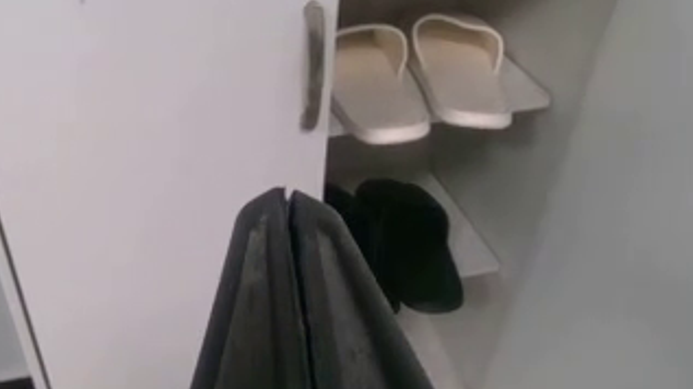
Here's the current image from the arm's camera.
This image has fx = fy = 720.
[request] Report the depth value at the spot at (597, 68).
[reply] 595mm
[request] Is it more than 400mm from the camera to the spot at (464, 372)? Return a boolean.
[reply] true
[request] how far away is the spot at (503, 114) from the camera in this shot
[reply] 583mm
